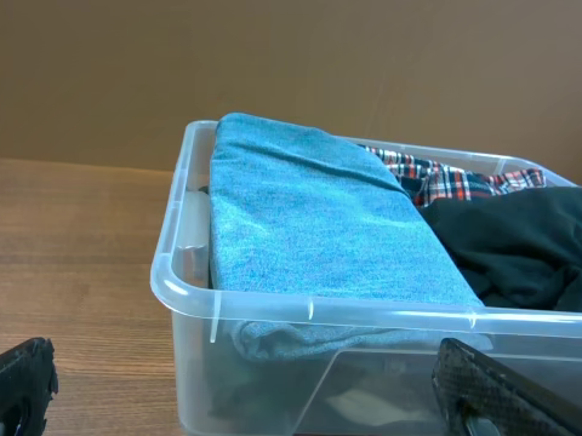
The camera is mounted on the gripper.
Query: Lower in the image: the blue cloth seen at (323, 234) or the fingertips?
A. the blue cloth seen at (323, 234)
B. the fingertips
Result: B
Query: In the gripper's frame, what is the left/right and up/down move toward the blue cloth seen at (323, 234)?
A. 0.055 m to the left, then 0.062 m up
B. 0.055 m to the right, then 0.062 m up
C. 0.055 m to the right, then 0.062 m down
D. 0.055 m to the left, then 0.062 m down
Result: C
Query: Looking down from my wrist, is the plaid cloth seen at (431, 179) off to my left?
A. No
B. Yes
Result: A
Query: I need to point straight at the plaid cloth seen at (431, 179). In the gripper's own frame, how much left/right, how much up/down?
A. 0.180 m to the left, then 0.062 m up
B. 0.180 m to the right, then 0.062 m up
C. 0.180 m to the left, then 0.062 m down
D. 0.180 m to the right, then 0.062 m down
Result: D
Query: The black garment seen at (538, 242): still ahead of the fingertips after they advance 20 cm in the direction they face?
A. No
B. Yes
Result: A
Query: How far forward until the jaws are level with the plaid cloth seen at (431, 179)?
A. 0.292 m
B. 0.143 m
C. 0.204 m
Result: A
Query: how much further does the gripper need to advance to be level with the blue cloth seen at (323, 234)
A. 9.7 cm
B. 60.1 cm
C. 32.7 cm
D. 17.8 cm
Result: D
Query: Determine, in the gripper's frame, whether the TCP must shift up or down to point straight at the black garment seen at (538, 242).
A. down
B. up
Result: A
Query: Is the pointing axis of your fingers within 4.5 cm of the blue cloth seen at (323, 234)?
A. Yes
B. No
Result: B
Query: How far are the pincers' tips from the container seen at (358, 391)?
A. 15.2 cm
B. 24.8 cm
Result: A
